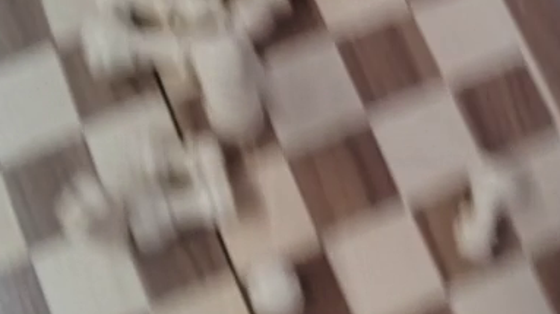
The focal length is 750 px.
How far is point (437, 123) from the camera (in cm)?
24.7
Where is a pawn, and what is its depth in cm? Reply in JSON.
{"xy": [274, 289], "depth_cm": 22.1}
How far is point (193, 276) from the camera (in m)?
0.222
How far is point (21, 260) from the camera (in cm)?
21.7
